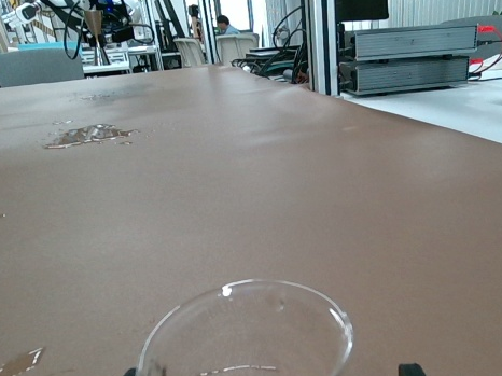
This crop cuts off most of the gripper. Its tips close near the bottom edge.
* **the cup seen at (242, 363) left or right of hand:** left
* **the cup seen at (242, 363) distance to camera (meters):** 0.18
